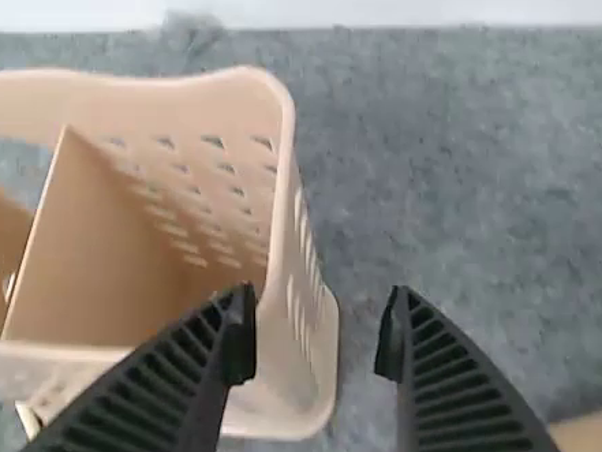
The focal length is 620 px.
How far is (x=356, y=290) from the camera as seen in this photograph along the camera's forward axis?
32.4 cm

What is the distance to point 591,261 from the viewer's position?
0.304 meters

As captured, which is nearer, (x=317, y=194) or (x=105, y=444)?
(x=105, y=444)

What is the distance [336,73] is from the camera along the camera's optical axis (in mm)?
366

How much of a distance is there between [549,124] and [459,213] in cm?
6.8

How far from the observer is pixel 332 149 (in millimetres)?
349

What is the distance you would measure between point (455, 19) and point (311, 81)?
93 millimetres

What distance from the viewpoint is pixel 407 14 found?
0.370 m

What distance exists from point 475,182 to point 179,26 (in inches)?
8.40

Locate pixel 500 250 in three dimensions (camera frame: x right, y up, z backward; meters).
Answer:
(0.100, -0.012, -0.315)

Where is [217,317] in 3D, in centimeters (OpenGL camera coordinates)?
(-1.6, -1.7, -11.8)

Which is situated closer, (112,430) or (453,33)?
(112,430)

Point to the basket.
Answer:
(291, 223)

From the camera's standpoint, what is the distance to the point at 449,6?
1.183 feet

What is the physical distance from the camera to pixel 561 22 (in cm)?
35.3

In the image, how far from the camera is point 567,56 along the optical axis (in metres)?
0.340

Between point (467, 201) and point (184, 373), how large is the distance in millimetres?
250
